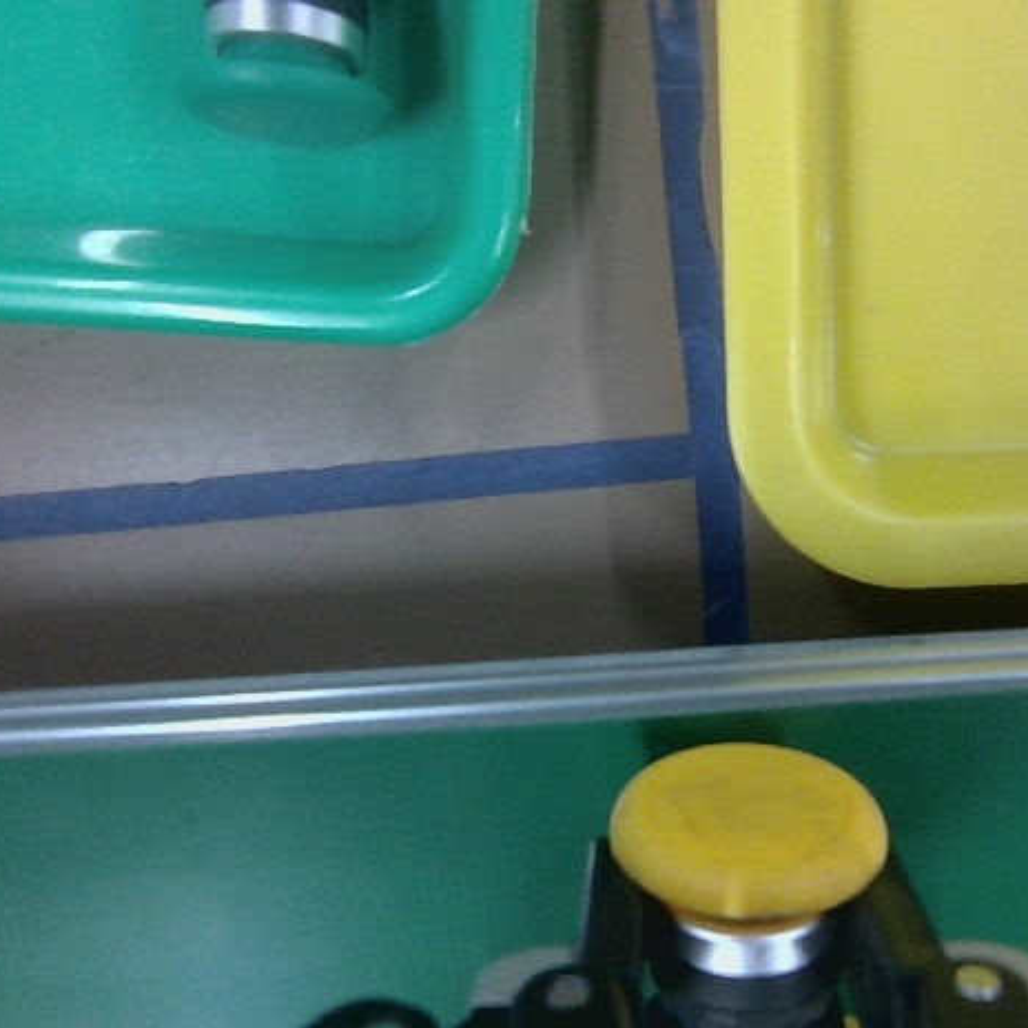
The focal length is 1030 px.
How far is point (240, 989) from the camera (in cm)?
17.2
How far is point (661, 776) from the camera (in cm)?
15.7
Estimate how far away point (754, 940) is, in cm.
13.4
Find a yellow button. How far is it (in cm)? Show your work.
Location: (741, 831)
Opposite edges: (610, 833), (887, 833)
Apparent span = 887 - 610 = 277 px
Actual span ≈ 3.9 cm
Distance = focal length · actual span / apparent span = 1030 · 3.9 / 277 = 14.5 cm
